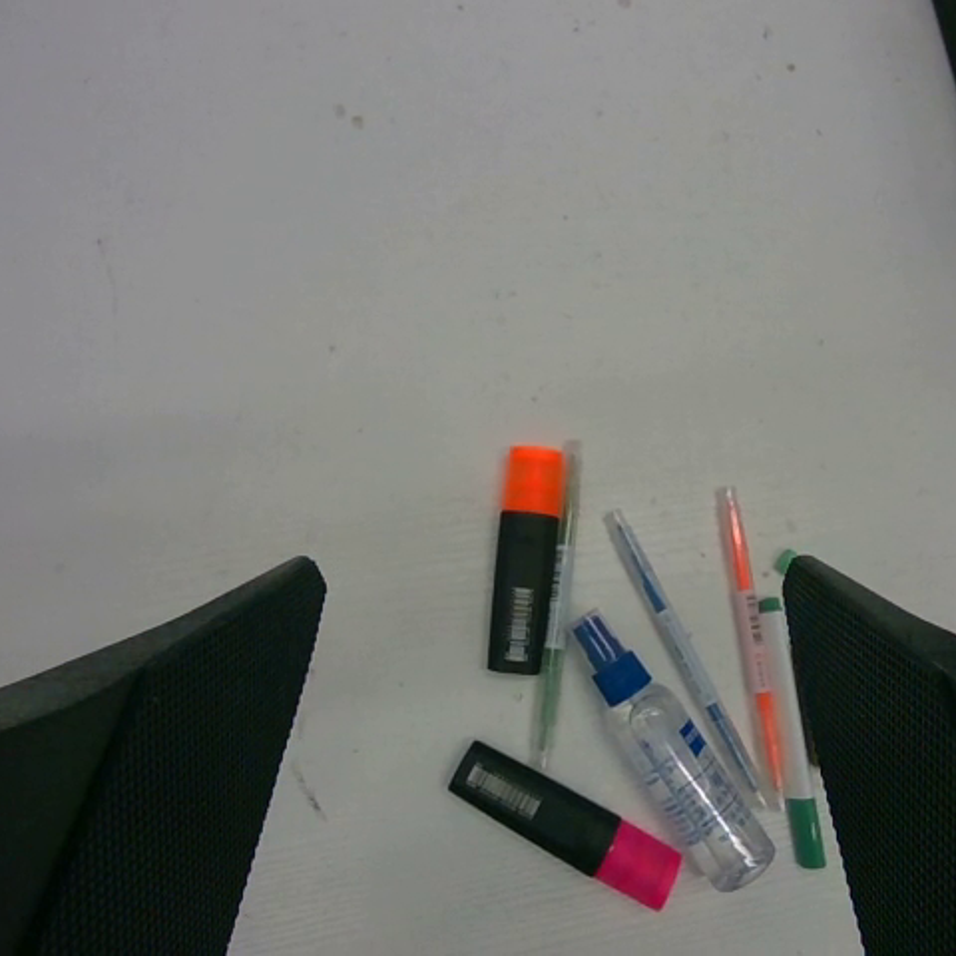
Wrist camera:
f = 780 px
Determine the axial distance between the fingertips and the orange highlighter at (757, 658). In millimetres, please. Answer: 101 mm
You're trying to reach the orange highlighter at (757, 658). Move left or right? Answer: right
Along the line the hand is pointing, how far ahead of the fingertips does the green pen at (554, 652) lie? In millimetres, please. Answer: 97 mm
